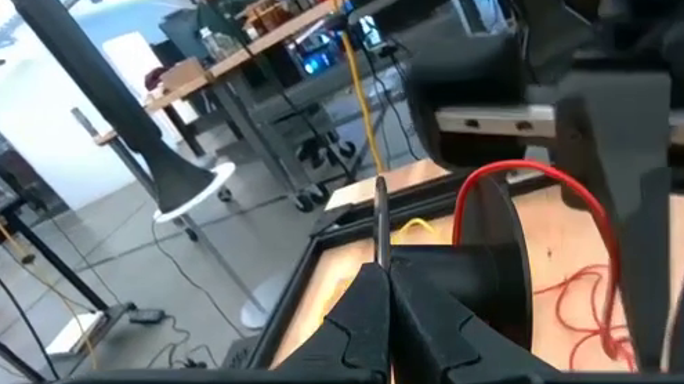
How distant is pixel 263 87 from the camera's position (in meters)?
2.532

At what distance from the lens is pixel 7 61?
483.3 centimetres

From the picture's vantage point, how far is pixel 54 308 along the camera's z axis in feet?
10.229

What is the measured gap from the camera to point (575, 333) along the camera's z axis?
0.346 m

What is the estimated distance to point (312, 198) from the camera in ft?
8.947

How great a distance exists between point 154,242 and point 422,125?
3.895m

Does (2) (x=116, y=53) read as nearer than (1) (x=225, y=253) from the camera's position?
No

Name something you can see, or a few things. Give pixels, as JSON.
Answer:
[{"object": "raised reel", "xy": [491, 281]}, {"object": "thin grey pin", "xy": [379, 225]}]

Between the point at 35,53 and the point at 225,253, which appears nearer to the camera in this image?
the point at 225,253

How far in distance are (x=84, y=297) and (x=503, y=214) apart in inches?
119.37

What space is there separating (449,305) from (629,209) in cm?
7.2

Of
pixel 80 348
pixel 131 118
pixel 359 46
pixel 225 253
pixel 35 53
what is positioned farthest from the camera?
pixel 35 53

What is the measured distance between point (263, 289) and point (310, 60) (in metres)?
1.362

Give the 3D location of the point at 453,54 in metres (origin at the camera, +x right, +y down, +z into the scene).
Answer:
(0.041, -0.050, 0.164)

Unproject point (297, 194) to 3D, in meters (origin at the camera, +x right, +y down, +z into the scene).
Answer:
(-0.264, 0.014, 2.704)

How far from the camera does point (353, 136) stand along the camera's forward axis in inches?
124.41

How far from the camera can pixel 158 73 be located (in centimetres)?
269.0

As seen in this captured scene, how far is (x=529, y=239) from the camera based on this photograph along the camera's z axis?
1.514 ft
